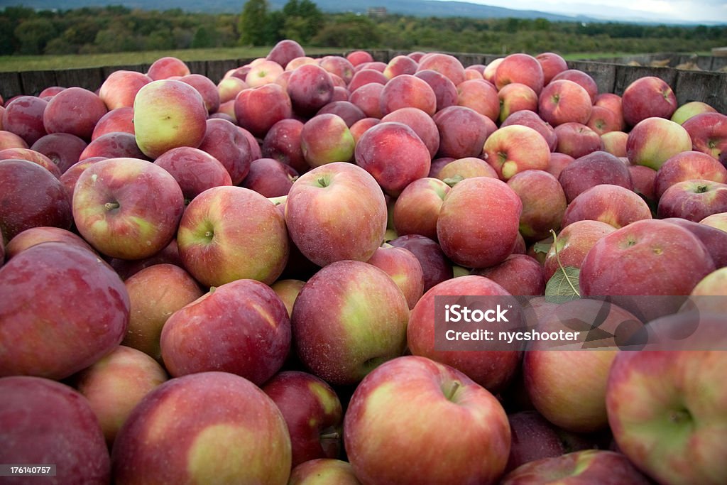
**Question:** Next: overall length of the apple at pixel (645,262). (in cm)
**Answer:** 7.5

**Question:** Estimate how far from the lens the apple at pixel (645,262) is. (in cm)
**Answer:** 37.9

